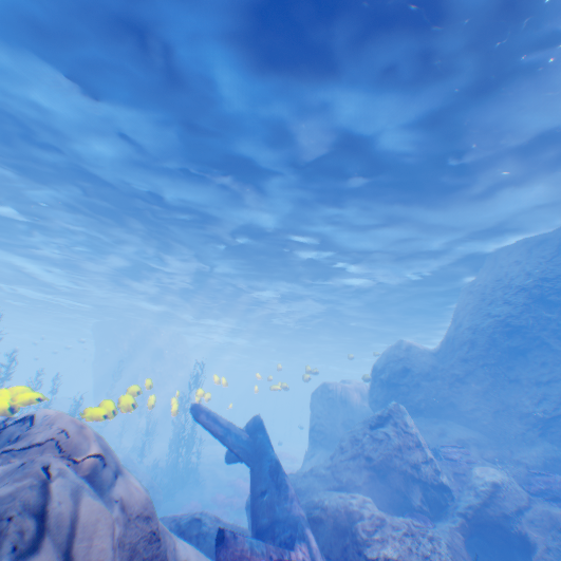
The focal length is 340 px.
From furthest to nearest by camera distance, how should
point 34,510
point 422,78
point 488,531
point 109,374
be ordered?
point 109,374, point 488,531, point 422,78, point 34,510

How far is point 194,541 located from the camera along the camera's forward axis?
802cm

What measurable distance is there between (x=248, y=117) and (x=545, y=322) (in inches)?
542

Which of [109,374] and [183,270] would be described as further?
[109,374]

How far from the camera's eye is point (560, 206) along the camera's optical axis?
1271 cm

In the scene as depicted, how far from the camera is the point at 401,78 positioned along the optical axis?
8.74 metres

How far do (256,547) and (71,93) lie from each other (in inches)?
491

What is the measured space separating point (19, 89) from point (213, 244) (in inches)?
393

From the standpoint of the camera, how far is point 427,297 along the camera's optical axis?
2309cm

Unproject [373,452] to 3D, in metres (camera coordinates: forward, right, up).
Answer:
(10.52, 2.98, -5.51)

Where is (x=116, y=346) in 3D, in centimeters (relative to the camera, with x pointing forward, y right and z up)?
(3692, -1774, -718)

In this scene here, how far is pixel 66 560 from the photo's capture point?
3004 millimetres

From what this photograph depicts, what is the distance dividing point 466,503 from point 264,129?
504 inches

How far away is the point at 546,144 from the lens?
1013cm

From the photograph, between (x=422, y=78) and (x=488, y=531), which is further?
(x=488, y=531)

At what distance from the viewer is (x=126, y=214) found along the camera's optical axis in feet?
54.7

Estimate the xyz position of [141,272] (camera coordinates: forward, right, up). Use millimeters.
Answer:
(23893, -9706, 546)

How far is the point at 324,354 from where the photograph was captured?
48.9 meters

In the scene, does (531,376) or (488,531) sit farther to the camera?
(531,376)

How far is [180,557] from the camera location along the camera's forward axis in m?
5.80

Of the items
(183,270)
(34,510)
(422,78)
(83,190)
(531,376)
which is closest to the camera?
(34,510)

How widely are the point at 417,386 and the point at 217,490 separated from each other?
16.8 meters

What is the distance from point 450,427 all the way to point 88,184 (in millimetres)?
18606
